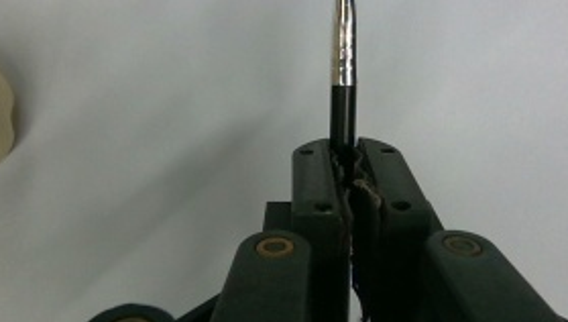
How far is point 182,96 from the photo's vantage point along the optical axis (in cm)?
14.4

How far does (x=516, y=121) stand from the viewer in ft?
0.474

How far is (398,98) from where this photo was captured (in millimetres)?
144

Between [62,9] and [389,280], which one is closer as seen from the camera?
[389,280]

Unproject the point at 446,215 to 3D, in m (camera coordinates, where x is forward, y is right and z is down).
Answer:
(0.145, 0.054, 0.018)

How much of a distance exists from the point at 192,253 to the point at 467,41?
114 millimetres

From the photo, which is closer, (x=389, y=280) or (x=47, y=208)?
(x=389, y=280)

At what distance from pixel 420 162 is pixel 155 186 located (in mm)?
87

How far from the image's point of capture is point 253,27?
143 mm

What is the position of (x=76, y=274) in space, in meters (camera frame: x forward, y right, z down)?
(0.145, -0.067, 0.037)

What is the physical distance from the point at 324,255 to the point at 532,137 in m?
0.103

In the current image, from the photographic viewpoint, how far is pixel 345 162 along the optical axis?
4.12 inches

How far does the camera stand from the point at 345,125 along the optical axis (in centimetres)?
10.3

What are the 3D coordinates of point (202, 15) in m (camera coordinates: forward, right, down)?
(0.143, -0.026, -0.047)

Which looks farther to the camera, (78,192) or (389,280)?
(78,192)

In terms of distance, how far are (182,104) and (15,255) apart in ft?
0.238

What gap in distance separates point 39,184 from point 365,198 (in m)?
0.111

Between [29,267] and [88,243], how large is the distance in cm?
2.1

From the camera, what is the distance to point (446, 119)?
5.68 inches

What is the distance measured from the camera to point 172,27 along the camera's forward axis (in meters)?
0.143

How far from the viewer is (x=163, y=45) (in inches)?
5.64
